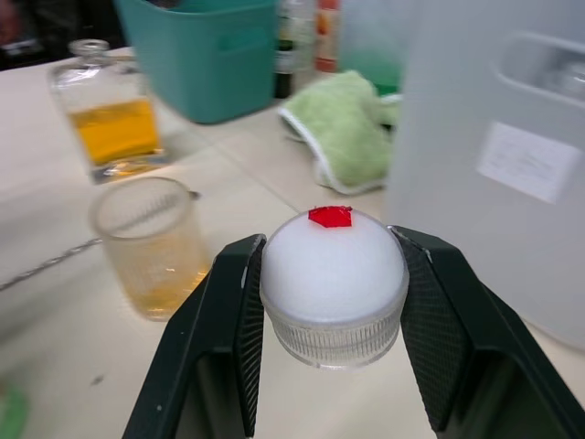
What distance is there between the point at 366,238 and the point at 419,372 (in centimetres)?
3.2

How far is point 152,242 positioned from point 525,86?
24.1cm

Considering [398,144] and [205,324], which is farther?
[398,144]

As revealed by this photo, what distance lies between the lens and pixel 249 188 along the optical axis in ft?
1.338

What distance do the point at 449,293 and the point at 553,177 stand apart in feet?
0.664

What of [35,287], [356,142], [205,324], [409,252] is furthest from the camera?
[356,142]

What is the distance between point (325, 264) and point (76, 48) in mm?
382

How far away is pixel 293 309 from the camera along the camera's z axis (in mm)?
78

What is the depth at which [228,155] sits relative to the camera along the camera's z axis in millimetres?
457

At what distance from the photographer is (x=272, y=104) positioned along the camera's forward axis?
0.562 metres

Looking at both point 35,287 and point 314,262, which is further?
point 35,287

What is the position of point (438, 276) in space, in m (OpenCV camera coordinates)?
(0.028, 0.012, 0.070)

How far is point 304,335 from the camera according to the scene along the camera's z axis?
0.079 metres

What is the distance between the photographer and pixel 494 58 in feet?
0.687

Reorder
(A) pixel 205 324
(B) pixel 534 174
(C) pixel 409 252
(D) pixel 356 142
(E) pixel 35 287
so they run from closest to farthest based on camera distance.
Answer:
(A) pixel 205 324
(C) pixel 409 252
(B) pixel 534 174
(E) pixel 35 287
(D) pixel 356 142

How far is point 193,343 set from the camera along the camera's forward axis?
0.059 m

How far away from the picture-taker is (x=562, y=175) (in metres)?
0.211

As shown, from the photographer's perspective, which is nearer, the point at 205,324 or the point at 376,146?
the point at 205,324

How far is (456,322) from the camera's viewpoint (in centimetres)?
6.1

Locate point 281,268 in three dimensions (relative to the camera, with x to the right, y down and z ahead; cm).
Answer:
(-0.3, 1.2, 8.5)

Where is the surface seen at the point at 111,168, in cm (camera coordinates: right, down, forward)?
(-20.5, -5.5, 40.4)

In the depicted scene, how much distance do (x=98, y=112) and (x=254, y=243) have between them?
0.354 meters

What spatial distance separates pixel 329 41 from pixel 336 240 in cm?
63.7
